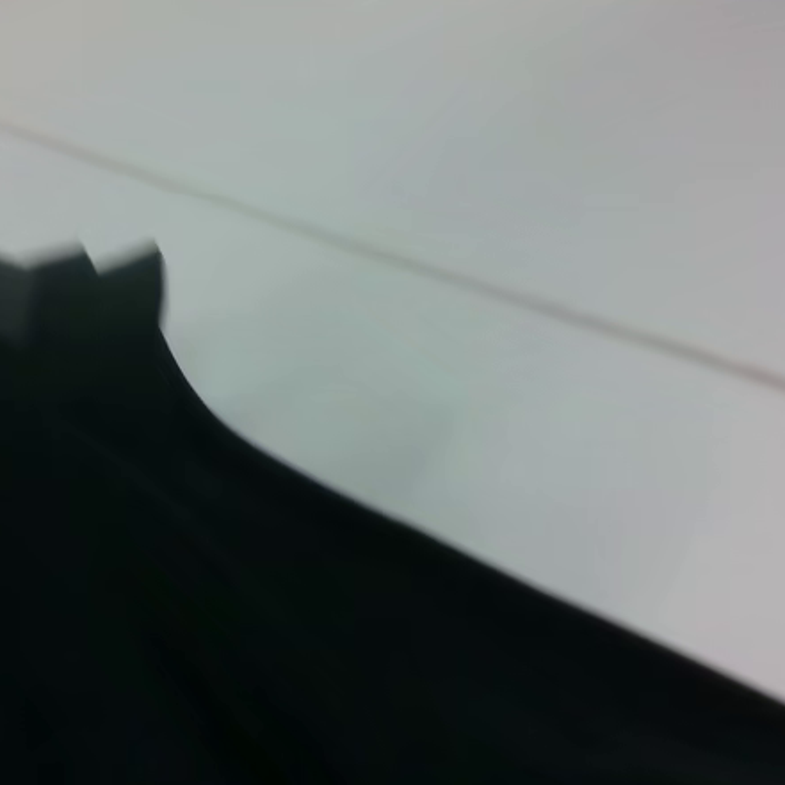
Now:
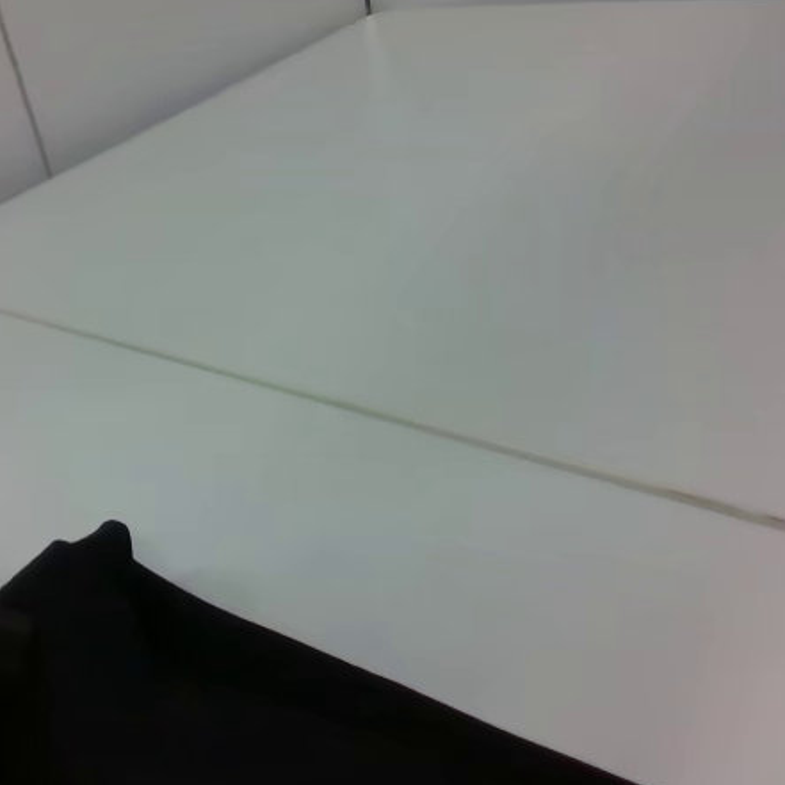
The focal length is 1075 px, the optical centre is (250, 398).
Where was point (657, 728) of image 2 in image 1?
[615, 564]
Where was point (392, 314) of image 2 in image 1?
[367, 142]
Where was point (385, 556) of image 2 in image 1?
[344, 383]
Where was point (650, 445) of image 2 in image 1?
[628, 290]
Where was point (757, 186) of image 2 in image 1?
[757, 40]
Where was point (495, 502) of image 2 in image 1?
[463, 337]
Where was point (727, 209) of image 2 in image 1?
[724, 61]
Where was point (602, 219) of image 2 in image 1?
[595, 62]
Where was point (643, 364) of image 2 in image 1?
[627, 209]
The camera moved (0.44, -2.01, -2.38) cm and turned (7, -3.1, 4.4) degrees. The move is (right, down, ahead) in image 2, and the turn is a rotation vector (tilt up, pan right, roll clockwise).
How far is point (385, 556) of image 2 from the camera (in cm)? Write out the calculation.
In image 1: (344, 383)
Lens distortion: small
Corrected for the turn = (344, 383) rotated by (-7, 3.1, -4.4) degrees = (407, 505)
Shift in y = 505 − 556 = -51 px
Pixels from centre = 505 − 398 = 107 px
Depth = (focal length × move down − pixels from centre × move ahead) / shift = (1075 × (-2.01) − 107 × (-2.38)) / (-51) = (-2160.75 − (-254.66)) / (-51) = -1906.09 / (-51) = 37.4 cm
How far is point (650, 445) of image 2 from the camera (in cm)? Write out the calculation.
In image 1: (628, 290)
Lens distortion: small
Corrected for the turn = (628, 290) rotated by (-7, 3.1, -4.4) degrees = (687, 389)
Shift in y = 389 − 445 = -56 px
Pixels from centre = 389 − 398 = -9 px
Depth = (focal length × move down − pixels from centre × move ahead) / shift = (1075 × (-2.01) − (-9) × (-2.38)) / (-56) = (-2160.75 − 21.42) / (-56) = -2182.17 / (-56) = 39.0 cm
